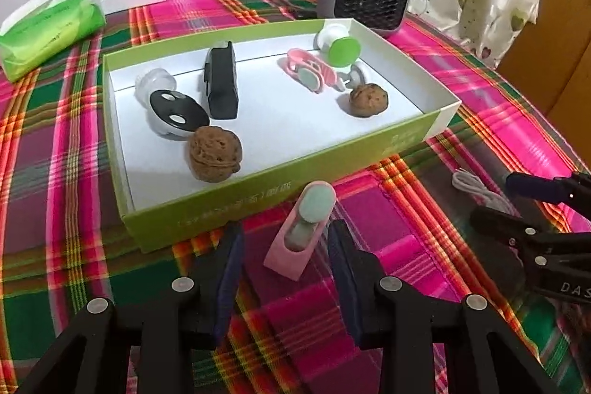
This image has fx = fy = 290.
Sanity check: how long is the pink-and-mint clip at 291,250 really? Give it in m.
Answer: The true length of the pink-and-mint clip at 291,250, not its pixel size, is 0.050 m.
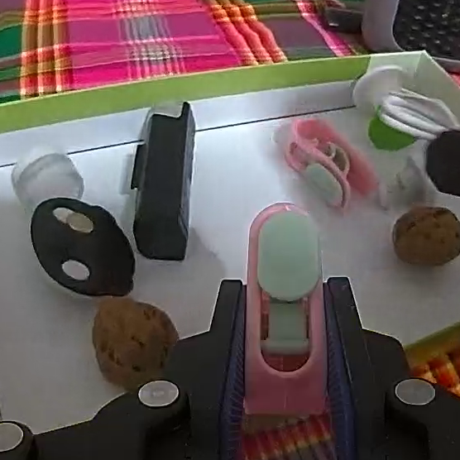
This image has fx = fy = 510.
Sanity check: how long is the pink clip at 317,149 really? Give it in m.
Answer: The true length of the pink clip at 317,149, not its pixel size, is 0.048 m.
